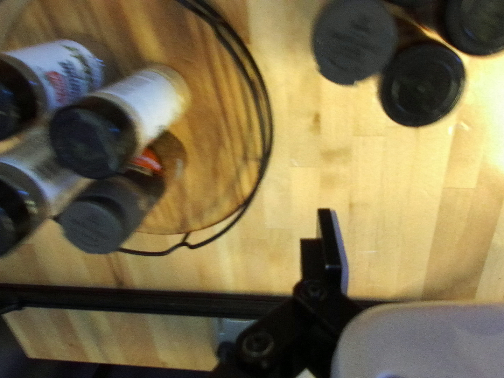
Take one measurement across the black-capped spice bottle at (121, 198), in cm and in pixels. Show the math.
Physical span ≈ 11.5 cm
Opposite edges: (74, 245), (179, 142)
Span in pixels = √((179 - 74)² + (245 - 142)²) = 147 px
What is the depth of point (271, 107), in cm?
31.6
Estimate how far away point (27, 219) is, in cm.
23.1
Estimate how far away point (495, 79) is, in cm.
28.5
